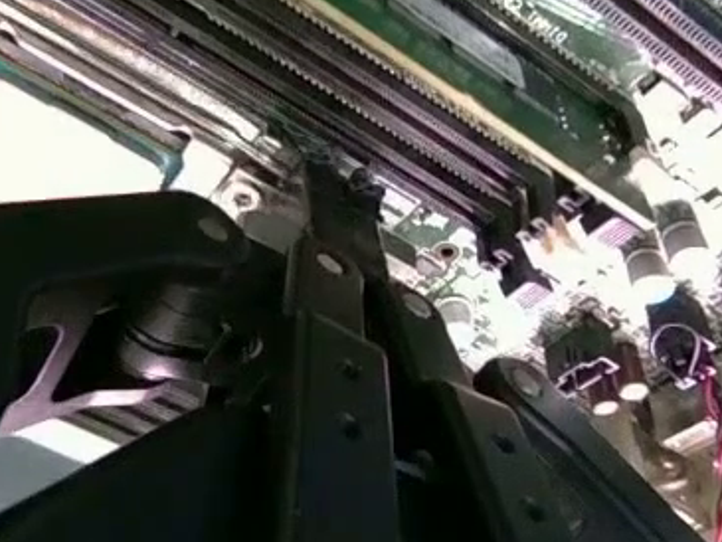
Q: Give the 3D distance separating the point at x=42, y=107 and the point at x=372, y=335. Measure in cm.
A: ~8 centimetres
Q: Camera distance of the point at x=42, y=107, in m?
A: ~0.14 metres
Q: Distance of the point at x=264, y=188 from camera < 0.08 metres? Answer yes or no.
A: no
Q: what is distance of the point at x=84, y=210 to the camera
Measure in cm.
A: ~10 centimetres
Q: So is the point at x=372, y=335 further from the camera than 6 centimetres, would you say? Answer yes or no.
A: yes
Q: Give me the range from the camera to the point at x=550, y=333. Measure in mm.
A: ~187 millimetres
